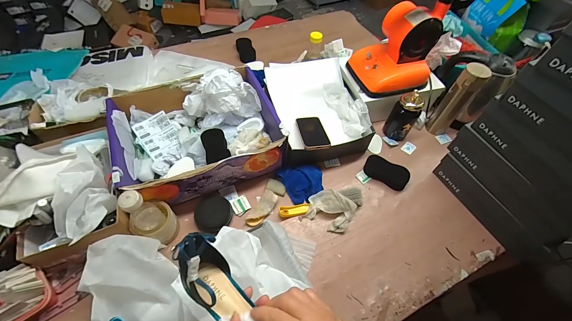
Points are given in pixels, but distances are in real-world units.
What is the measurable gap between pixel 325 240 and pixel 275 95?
450mm

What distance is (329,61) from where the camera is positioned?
2.839ft

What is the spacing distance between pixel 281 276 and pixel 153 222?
0.320 m

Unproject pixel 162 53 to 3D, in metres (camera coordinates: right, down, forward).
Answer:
(-0.488, -0.424, 1.049)

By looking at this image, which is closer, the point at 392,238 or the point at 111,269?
the point at 111,269

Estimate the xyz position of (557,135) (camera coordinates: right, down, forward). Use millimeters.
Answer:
(499, -47, 489)

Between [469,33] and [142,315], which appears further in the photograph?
[469,33]

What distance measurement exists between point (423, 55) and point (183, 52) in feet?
2.877

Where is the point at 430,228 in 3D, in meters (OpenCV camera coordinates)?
(0.385, 0.180, 0.709)

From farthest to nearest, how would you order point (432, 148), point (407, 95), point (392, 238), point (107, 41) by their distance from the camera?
point (107, 41), point (432, 148), point (407, 95), point (392, 238)

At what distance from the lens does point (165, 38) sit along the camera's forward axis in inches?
90.23

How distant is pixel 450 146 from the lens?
719mm

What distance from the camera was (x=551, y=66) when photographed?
1.476ft

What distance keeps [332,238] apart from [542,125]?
48.6 cm

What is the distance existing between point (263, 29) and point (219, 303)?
3.793 ft

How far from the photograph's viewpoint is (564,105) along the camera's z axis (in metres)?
0.458

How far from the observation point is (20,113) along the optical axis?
76.6 cm

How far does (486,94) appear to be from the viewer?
81.4cm

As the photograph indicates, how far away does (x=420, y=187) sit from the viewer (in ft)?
2.515

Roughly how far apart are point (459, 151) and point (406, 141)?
0.181 metres

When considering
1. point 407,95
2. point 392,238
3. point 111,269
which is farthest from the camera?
point 407,95

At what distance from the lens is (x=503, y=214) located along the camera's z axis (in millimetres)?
662

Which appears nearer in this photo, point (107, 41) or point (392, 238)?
point (392, 238)
